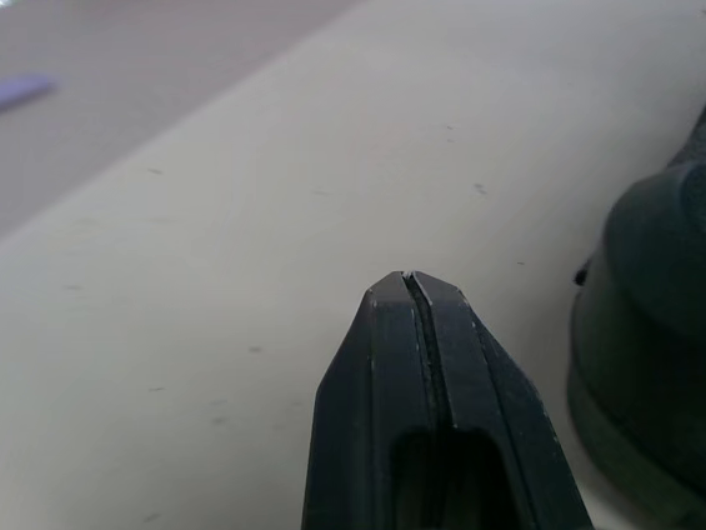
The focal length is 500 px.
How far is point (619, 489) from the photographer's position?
0.091m

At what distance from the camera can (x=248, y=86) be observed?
250 mm

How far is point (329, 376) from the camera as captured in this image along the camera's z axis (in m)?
0.069

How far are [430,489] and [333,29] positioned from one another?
282mm

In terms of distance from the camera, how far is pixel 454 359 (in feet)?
0.219

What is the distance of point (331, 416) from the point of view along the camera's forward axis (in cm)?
6.3

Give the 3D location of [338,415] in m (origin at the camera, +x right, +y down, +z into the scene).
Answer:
(-0.002, 0.019, 0.062)

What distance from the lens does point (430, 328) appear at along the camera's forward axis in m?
0.072

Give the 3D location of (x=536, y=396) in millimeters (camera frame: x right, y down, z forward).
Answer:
(25, 18, 65)

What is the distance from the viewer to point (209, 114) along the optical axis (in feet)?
0.773

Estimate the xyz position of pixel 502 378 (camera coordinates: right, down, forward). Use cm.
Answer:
(2.0, 1.5, 6.6)

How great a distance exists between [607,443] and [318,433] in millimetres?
60

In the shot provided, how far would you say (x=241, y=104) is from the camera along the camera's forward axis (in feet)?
0.777

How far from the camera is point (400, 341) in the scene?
0.069 meters
